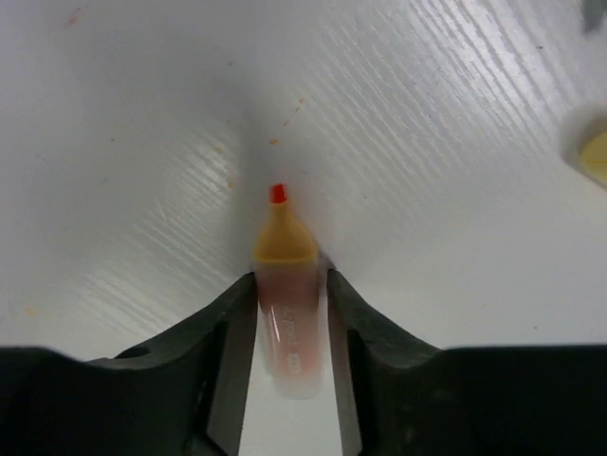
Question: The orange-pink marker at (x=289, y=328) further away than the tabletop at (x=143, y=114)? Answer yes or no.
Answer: Yes.

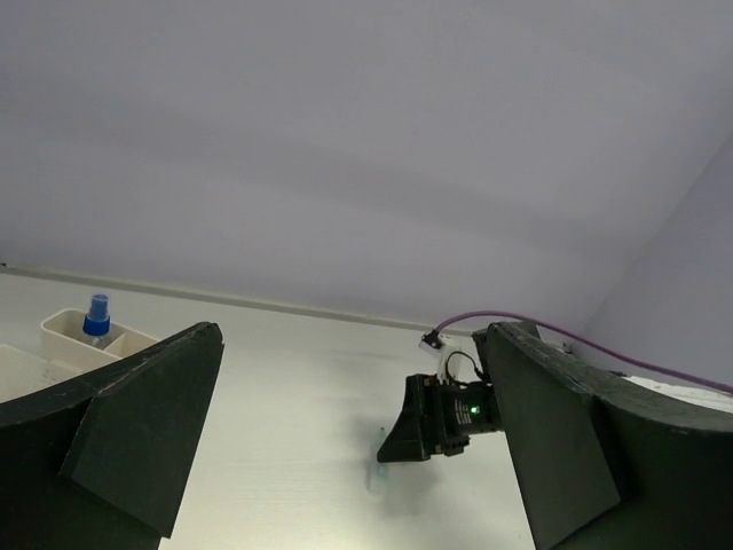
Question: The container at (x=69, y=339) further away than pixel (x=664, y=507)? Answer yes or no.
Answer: Yes.

